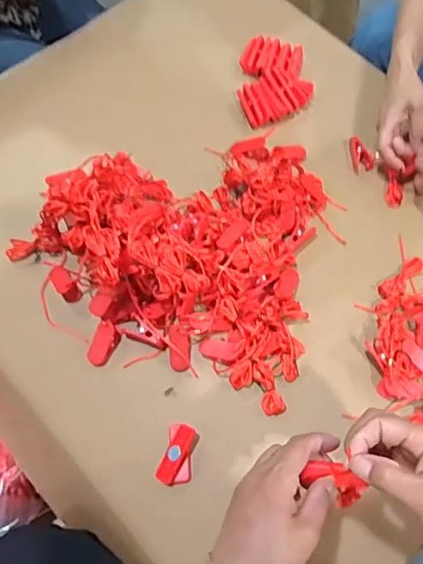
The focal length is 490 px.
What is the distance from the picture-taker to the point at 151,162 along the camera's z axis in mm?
692

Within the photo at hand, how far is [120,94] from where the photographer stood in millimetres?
727

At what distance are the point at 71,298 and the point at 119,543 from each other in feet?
0.913

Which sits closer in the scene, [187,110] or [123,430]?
[123,430]

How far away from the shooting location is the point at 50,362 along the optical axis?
1.905 feet

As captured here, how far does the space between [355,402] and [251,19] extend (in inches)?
23.52

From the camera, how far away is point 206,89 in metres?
0.731

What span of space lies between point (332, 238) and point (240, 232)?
4.48 inches

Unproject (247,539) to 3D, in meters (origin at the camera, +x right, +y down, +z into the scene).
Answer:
(0.025, 0.177, 0.318)

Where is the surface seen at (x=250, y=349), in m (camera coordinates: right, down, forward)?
(0.045, 0.076, 0.530)

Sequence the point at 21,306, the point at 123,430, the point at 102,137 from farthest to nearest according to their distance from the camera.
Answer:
1. the point at 102,137
2. the point at 21,306
3. the point at 123,430

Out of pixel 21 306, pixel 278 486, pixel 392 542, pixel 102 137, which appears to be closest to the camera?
pixel 278 486

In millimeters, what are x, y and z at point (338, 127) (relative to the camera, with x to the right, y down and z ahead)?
(179, -210, 680)

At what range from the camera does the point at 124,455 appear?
52.0 cm

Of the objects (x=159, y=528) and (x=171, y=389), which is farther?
(x=171, y=389)

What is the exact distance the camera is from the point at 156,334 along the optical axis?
1.831 ft

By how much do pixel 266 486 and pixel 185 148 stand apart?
495 millimetres

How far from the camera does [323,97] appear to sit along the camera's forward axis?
70.0cm

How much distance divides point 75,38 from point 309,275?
0.480 metres

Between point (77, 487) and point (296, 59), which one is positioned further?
point (296, 59)

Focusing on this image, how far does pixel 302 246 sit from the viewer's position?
0.591 m

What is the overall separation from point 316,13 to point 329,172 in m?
0.615

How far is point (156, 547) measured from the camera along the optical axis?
18.74 inches
